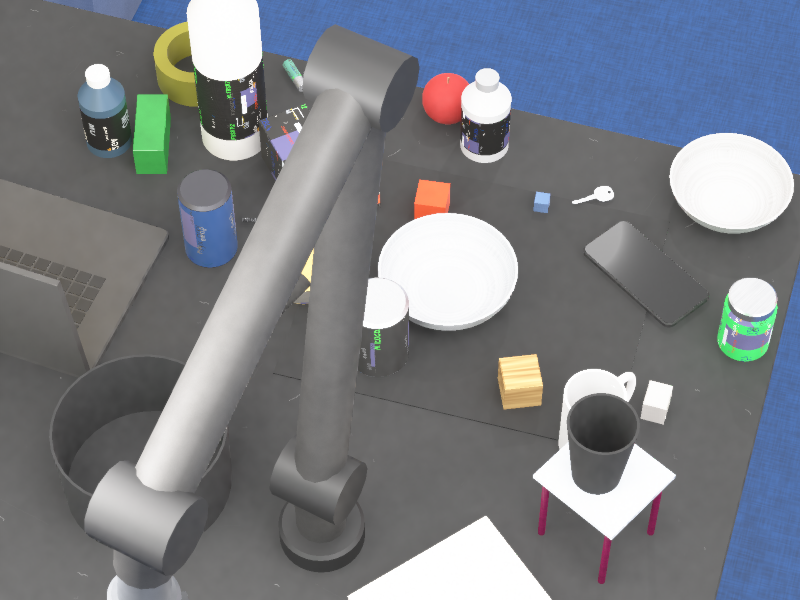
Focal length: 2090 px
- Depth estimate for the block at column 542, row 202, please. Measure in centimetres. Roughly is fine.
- 266 cm
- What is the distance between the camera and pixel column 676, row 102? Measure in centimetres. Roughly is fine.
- 385 cm
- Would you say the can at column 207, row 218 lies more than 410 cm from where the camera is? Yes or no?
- no
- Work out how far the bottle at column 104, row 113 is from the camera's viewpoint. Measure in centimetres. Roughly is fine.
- 266 cm
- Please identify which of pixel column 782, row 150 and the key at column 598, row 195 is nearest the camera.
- the key at column 598, row 195
